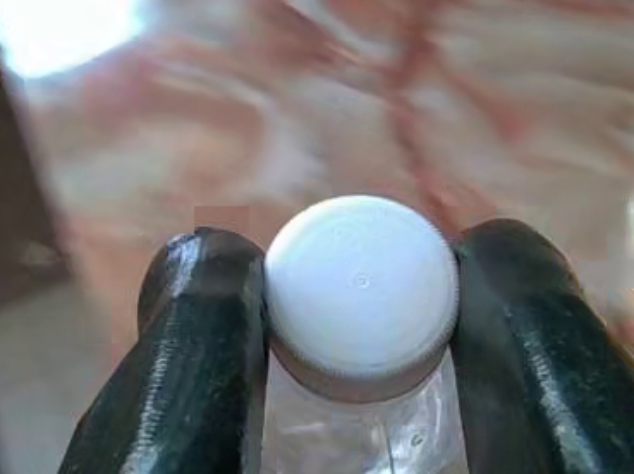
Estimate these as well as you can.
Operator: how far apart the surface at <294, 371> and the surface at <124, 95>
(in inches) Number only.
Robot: 9.3
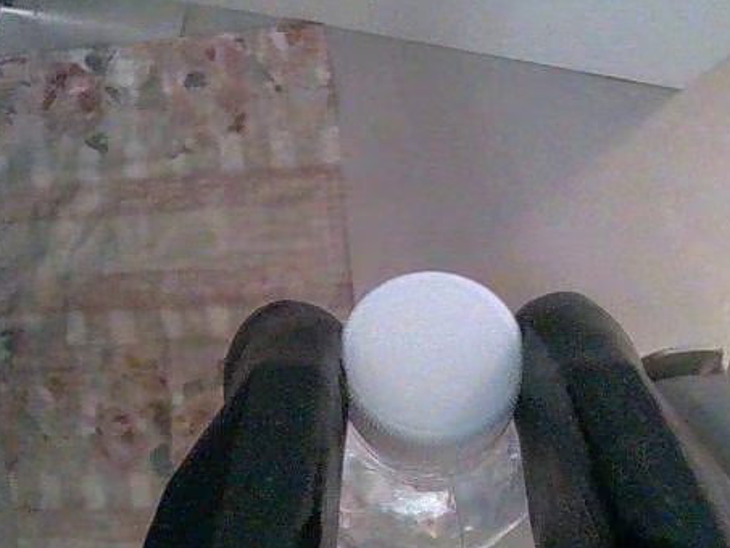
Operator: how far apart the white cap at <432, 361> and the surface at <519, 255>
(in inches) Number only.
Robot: 21.4
